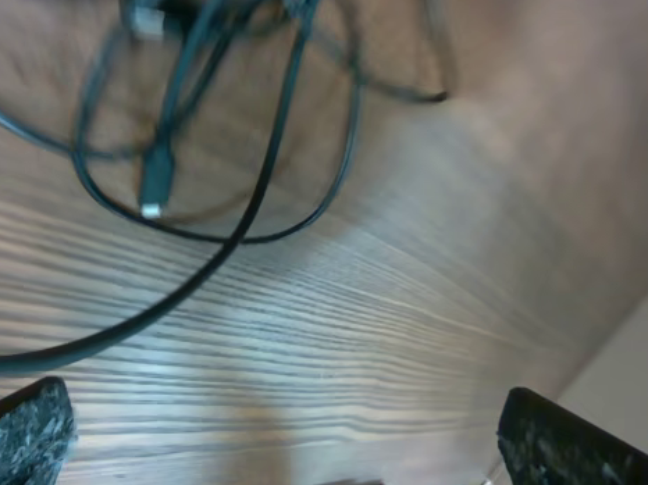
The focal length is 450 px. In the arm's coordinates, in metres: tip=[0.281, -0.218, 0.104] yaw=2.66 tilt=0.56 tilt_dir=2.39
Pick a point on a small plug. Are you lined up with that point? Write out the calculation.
Small plug: pixel (156, 184)
Where the gripper would land: (136, 186)
Offset right in the image ~ 0.008 m
Offset up in the image ~ 0.000 m
Image right, in the arm's axes = (cos(yaw), sin(yaw)) = (cos(2.66), sin(2.66)) = (-0.886, 0.463)
Image up, in the arm's axes = (-sin(yaw), cos(yaw)) = (-0.463, -0.886)
Move = offset right * image right + offset up * image up = 0.008 * (-0.886, 0.463) + 0.000 * (-0.463, -0.886) = (-0.007, 0.004) m
Target = tip + move = (0.281, -0.218) + (-0.007, 0.004) = (0.274, -0.214) m
Distance to move = sqrt((-0.007)**2 + 0.004**2) = 0.008 m
Lined up (within 0.02 m)? 0.008 < 0.02, so yes
